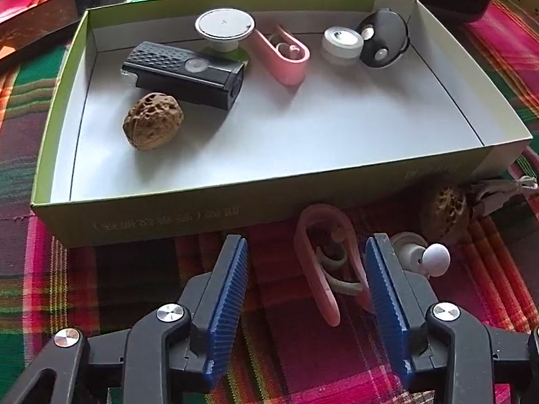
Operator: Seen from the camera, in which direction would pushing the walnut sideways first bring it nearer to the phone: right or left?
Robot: Left
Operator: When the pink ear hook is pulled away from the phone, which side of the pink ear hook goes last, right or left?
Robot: Left
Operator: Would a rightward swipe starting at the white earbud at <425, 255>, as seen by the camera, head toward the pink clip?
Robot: No
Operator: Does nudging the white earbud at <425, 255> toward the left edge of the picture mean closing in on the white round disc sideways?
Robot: Yes
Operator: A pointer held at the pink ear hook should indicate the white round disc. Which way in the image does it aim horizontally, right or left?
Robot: Left
